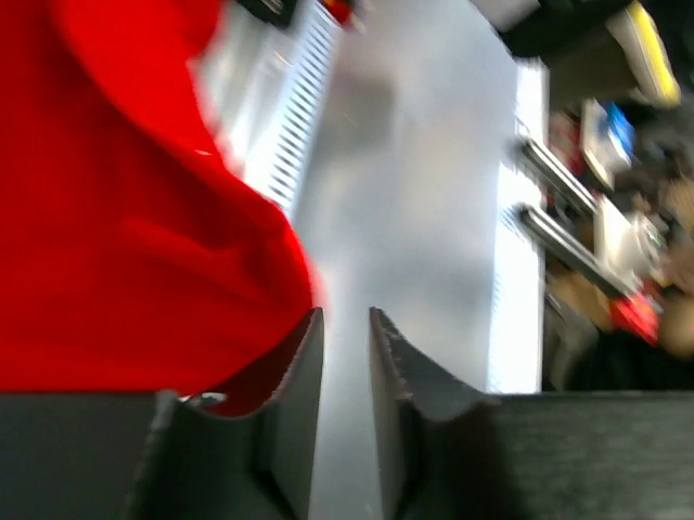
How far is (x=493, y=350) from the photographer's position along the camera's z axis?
568 mm

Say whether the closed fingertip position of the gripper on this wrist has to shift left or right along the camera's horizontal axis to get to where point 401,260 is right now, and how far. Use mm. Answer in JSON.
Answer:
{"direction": "right", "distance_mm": 60}

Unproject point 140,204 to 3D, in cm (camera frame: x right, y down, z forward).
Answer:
(-14.2, -4.3, 28.8)

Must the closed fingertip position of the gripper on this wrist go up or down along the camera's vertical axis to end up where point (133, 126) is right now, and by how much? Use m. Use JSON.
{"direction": "up", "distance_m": 0.113}

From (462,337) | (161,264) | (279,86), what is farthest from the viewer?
(462,337)

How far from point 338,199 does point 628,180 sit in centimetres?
232.0

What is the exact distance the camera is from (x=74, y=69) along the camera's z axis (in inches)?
10.85

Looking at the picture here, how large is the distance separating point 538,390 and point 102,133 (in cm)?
62.5

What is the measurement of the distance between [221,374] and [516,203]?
21.24 inches

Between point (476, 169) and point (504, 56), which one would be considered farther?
point (504, 56)

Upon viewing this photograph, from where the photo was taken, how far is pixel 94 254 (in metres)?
0.265

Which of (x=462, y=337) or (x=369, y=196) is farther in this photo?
(x=462, y=337)

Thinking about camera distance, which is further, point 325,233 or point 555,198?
point 555,198

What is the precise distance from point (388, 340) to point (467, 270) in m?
0.472

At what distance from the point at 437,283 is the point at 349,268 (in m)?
0.137

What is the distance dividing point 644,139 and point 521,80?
6.914 feet

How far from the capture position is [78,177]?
26.9cm

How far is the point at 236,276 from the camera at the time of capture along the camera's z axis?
0.313 meters

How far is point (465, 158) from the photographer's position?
0.595 metres

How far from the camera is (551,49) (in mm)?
456

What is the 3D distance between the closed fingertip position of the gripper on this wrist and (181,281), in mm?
186

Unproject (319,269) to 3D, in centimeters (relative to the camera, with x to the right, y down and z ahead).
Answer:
(-2.8, 0.2, 40.2)

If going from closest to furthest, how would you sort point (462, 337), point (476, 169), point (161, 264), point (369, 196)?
point (161, 264)
point (369, 196)
point (462, 337)
point (476, 169)

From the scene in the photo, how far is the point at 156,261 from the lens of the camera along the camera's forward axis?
0.286 metres

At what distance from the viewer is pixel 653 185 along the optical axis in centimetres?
211.7

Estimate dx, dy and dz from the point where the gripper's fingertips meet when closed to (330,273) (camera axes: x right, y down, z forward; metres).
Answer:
(-0.017, -0.011, 0.260)

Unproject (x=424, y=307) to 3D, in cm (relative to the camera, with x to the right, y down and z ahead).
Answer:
(8.7, 4.6, 49.1)
